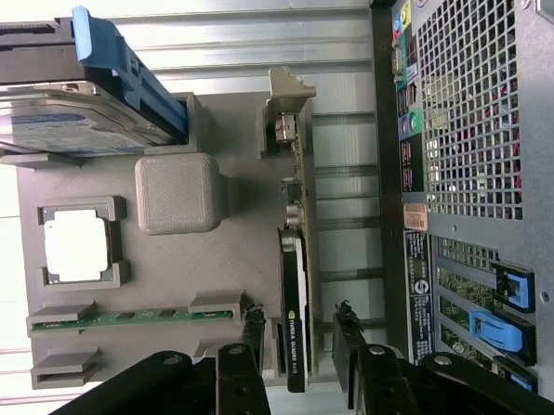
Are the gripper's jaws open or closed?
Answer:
The gripper's jaws are open, with a gap between them.
From this vantage point, how far off is the spot at pixel x=432, y=379? (in inches)
Answer:
From where the picture was taken, the spot at pixel x=432, y=379 is about 4 in away.
Between the spot at pixel x=409, y=88 and the spot at pixel x=200, y=89, which is further from where the shot was taken?
Answer:
From the camera's viewpoint, the farther of the spot at pixel x=200, y=89 and the spot at pixel x=409, y=88 is the spot at pixel x=200, y=89.
Work out which of the spot at pixel x=164, y=28 and the spot at pixel x=202, y=161 is closer to the camera.
Answer:
Of the two, the spot at pixel x=164, y=28 and the spot at pixel x=202, y=161, the one nearest the camera is the spot at pixel x=202, y=161.
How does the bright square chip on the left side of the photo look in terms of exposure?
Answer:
It is overexposed, so its surface looks almost pure white.
What's the depth to the gpu at pixel x=294, y=264? (in inches)
Answer:
Along the camera's viewing axis, the gpu at pixel x=294, y=264 is 8 in out.
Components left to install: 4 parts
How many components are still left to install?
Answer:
There are 4 parts left to install.
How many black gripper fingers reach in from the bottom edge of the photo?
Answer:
Two
